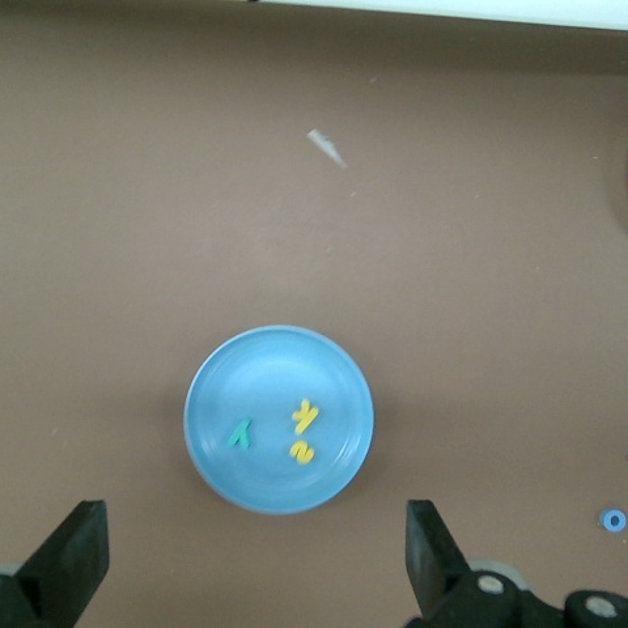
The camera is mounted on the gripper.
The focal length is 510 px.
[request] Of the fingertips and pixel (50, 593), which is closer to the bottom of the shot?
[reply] pixel (50, 593)
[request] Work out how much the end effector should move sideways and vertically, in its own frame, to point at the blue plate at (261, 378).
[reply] left 0.9in and down 1.4in
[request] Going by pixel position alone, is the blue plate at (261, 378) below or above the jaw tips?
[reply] above
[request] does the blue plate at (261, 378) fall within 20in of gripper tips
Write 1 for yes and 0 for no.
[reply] 1
